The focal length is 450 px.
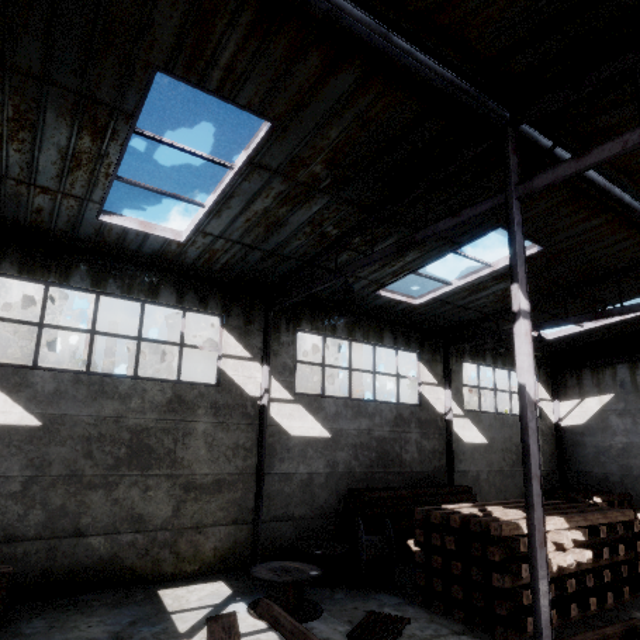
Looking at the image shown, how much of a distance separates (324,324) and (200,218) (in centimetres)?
606

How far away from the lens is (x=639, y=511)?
18398 mm

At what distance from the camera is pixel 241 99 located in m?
7.06

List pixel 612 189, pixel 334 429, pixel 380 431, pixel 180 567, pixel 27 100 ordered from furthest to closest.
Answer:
pixel 380 431
pixel 334 429
pixel 180 567
pixel 612 189
pixel 27 100

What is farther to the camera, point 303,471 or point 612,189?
point 303,471

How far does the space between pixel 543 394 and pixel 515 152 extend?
1706 cm

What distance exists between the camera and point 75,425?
998 cm

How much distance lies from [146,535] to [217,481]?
209 centimetres

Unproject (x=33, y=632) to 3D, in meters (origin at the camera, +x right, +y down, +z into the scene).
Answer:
(-5.06, 5.51, 7.38)

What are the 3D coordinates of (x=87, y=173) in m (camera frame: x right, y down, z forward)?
(-4.37, -2.72, 8.44)

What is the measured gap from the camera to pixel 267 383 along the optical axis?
12.8 metres

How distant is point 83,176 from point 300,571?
9011 millimetres

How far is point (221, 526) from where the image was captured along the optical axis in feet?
37.5

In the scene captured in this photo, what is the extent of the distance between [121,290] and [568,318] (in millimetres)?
13060

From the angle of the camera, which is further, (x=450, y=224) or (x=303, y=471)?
(x=303, y=471)

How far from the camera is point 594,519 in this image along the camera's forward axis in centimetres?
1027

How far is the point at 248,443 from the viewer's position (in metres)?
12.4

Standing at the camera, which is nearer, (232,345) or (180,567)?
(180,567)

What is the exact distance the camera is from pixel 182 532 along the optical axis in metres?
10.8

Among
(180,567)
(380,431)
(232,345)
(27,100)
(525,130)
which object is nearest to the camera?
(27,100)

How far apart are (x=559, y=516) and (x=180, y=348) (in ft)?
32.1

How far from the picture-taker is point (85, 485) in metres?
9.82

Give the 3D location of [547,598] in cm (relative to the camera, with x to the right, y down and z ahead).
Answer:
(297, 366, 581)
